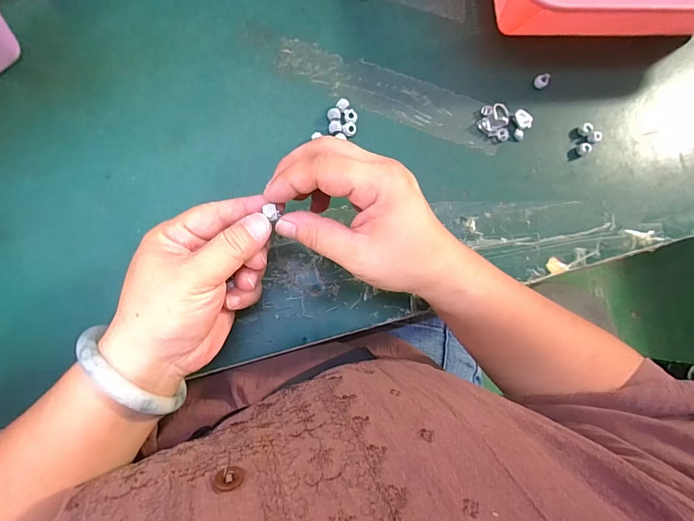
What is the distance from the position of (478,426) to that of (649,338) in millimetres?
1206

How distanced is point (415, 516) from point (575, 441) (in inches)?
3.41

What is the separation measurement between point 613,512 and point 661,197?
306 millimetres

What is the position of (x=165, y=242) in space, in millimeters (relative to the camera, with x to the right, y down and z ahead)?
(-103, -10, 214)

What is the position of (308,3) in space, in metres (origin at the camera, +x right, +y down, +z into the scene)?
(-0.032, -0.215, 0.318)

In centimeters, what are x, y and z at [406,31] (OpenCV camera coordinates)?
(5.1, -19.7, 32.6)

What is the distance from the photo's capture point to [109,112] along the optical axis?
289 mm

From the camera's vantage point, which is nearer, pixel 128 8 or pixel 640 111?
pixel 128 8

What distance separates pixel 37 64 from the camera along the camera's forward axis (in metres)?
0.286

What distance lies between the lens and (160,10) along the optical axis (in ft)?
0.987

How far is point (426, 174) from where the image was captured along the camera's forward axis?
1.042ft

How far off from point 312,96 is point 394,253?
17.5 centimetres

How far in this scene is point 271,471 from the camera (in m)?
0.172

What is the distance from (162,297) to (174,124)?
163 millimetres

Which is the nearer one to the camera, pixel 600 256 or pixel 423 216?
pixel 423 216

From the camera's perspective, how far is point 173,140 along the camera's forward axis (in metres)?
0.293

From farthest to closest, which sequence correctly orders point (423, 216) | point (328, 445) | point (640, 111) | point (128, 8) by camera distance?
1. point (640, 111)
2. point (128, 8)
3. point (423, 216)
4. point (328, 445)

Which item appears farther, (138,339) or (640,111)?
(640,111)

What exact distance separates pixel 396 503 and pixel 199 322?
0.130 metres

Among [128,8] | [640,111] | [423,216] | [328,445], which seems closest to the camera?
[328,445]

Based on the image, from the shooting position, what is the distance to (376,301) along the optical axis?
30.1 cm

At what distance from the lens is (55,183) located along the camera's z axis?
27.9 cm

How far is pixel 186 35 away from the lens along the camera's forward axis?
0.990 feet
